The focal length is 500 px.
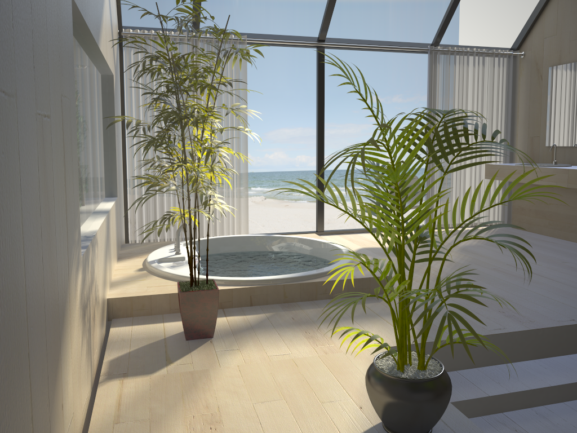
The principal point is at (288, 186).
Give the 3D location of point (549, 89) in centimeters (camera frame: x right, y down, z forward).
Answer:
(289, -107, 551)

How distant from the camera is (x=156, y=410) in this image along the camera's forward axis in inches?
75.3

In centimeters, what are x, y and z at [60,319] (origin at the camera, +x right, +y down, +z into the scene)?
(-66, 38, 144)

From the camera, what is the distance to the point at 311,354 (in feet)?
7.93

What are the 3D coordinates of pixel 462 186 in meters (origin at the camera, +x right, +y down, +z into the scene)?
(2.05, 0.00, 5.86)

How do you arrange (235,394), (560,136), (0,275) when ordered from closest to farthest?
(0,275) → (235,394) → (560,136)

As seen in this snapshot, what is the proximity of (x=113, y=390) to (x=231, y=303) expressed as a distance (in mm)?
1100

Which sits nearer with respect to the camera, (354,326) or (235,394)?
(235,394)

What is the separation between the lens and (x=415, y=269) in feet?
13.2

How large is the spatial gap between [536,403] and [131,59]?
4228 millimetres

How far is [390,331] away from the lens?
8.86 ft

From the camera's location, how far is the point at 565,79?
530 cm

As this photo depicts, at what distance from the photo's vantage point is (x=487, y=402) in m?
2.35

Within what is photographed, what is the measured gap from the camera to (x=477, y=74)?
227 inches

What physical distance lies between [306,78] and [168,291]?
44.0ft

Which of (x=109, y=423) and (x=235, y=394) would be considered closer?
(x=109, y=423)

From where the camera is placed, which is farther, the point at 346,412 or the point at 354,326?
the point at 354,326

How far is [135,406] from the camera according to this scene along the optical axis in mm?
1937

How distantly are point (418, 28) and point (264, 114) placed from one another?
5.54 metres

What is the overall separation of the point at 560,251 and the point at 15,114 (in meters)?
4.89

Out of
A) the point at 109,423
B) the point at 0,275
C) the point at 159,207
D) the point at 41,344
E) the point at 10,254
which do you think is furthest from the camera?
the point at 159,207

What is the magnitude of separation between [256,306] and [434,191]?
130 inches

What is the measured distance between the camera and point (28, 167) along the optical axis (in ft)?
3.63
